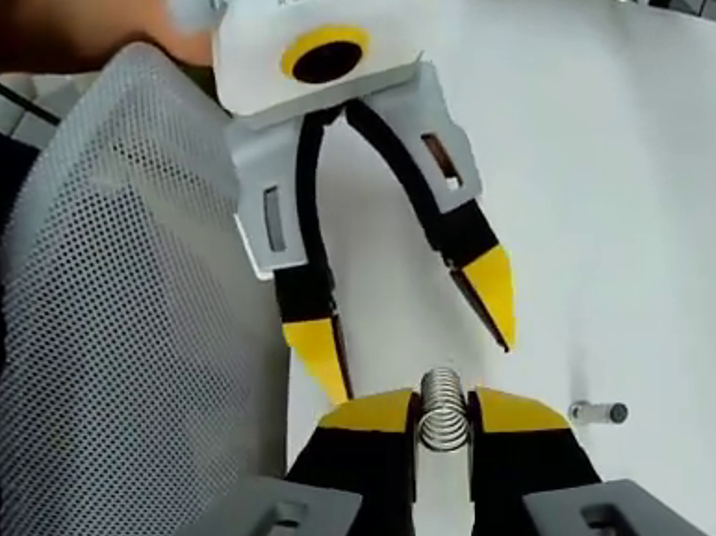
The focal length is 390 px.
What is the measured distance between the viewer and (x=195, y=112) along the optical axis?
0.214 metres

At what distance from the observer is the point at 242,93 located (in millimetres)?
115

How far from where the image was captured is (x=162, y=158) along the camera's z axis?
0.661 ft

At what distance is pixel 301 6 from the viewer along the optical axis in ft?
0.280

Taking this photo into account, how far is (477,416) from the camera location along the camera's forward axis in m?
0.096

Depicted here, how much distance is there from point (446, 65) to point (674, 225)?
24.9 centimetres

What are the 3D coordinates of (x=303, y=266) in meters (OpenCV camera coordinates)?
(-0.022, -0.001, 0.154)

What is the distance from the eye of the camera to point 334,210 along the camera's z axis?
0.953 feet

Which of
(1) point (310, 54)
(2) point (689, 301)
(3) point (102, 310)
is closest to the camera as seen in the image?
(1) point (310, 54)

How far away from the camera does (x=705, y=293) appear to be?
20.6 cm

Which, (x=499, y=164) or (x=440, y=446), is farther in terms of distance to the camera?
(x=499, y=164)

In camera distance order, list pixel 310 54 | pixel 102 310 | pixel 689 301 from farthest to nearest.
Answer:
1. pixel 689 301
2. pixel 102 310
3. pixel 310 54

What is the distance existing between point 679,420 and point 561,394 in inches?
3.71

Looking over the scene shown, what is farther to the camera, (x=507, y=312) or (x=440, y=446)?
(x=507, y=312)

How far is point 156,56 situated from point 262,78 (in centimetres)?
13.0

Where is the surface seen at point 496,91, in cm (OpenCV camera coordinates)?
(11.8, -15.4, 30.4)

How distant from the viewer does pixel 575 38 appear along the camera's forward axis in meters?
0.315

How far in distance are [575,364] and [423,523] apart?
139 millimetres

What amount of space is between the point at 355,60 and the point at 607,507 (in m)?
0.132

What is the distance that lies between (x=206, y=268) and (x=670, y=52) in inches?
20.02

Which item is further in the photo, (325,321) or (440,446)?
(325,321)

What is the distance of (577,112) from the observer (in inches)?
11.08

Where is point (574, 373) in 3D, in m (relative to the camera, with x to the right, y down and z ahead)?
(0.132, 0.071, 0.215)
